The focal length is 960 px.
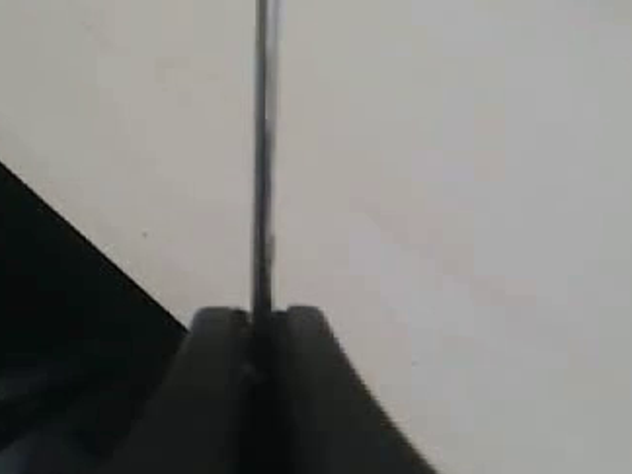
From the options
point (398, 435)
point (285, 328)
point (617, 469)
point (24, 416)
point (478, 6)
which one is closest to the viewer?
point (398, 435)

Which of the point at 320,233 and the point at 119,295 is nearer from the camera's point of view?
the point at 320,233

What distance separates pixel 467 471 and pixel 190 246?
3.85 inches

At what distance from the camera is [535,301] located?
246mm

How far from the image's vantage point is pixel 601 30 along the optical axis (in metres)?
0.21

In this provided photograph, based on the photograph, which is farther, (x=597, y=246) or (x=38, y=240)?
(x=38, y=240)

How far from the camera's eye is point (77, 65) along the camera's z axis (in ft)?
0.91

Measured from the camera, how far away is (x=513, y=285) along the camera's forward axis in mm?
246

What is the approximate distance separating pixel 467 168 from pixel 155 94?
0.09m

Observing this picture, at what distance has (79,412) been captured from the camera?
359 mm

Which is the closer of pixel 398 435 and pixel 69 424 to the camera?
pixel 398 435

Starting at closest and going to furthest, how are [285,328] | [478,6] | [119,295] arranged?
[285,328], [478,6], [119,295]

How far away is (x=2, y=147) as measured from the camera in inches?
11.78

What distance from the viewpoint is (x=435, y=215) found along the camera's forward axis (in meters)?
0.25

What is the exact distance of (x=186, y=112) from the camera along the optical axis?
267 millimetres

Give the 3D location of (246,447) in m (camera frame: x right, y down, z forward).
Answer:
(-0.007, 0.021, 0.101)

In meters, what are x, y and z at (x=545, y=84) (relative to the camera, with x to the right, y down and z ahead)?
(0.053, -0.035, 0.224)

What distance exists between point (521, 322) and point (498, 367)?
0.049 feet

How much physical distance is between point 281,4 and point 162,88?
0.151 ft

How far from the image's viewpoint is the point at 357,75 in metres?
0.24

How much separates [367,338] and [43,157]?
114 mm

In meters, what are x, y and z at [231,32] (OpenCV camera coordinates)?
(-0.022, -0.054, 0.251)
